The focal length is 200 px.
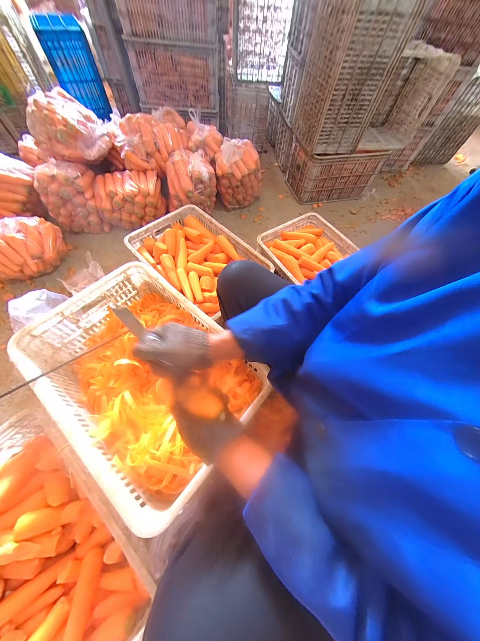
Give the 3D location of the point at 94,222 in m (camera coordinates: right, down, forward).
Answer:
(-0.820, -0.550, 1.147)

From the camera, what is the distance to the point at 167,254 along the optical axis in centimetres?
79.6

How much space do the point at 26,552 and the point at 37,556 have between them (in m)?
0.024

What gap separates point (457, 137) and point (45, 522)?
118.40 inches

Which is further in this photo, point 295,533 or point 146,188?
point 146,188

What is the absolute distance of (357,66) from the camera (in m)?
0.822

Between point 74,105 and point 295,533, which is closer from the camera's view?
point 295,533

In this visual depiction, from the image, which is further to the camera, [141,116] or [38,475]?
[141,116]

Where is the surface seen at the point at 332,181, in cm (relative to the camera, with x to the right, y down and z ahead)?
(58.5, -88.0, 129.2)

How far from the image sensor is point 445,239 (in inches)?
6.59

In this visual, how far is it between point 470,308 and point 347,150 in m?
1.444

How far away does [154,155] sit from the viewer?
1.127 m

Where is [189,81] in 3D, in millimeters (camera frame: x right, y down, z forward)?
(-370, -1753, 1497)

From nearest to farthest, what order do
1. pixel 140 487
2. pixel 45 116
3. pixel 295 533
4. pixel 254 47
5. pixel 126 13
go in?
pixel 295 533
pixel 140 487
pixel 45 116
pixel 126 13
pixel 254 47

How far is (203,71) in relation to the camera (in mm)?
1507

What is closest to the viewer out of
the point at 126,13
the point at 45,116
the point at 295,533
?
the point at 295,533

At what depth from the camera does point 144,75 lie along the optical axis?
144.9 centimetres

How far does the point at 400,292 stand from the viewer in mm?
198

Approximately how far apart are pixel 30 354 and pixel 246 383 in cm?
60.9

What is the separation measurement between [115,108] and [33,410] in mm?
2640

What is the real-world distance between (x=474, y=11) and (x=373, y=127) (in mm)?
452

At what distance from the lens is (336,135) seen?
1080 millimetres

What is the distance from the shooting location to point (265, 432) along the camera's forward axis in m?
0.699
